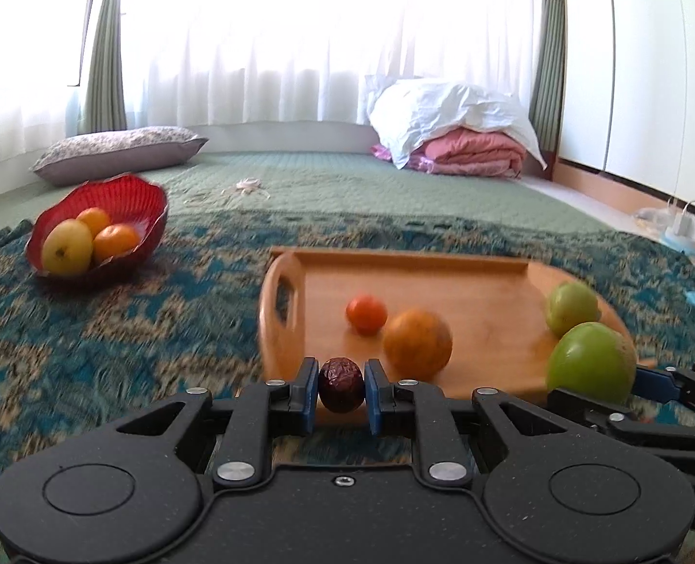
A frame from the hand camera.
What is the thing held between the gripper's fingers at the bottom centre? It is a small, dark red, wrinkled fruit.
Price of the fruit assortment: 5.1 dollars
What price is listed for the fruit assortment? 5.1 dollars
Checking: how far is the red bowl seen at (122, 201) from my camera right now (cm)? 46.4
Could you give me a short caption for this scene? A robot gripper at work among assorted fruit in a bright bedroom.
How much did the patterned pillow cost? The photo doesn't show what the pillow cost.
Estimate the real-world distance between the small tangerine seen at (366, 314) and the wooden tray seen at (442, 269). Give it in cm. 18.8
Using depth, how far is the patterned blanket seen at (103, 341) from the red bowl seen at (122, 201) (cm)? 28.6
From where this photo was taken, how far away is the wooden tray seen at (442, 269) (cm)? 45.7
